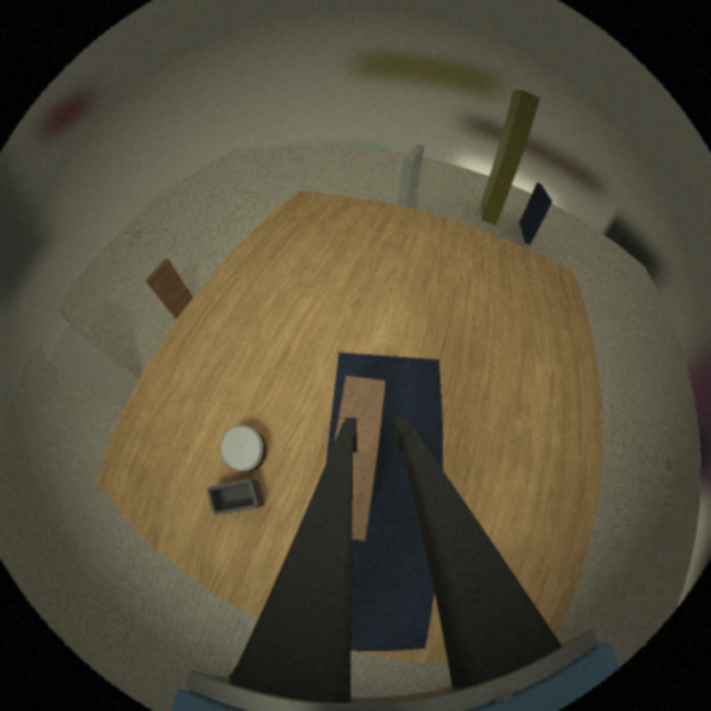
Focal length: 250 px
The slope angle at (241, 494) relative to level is 0 deg.
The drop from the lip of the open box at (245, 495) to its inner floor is 0.03 m.
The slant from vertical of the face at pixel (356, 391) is 90 deg.
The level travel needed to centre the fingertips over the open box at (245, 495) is 0.23 m.
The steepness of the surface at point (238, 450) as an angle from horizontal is 0 deg.
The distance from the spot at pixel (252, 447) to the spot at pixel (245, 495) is 0.10 m.
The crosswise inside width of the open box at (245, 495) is 0.04 m.
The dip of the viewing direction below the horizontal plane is 61 deg.
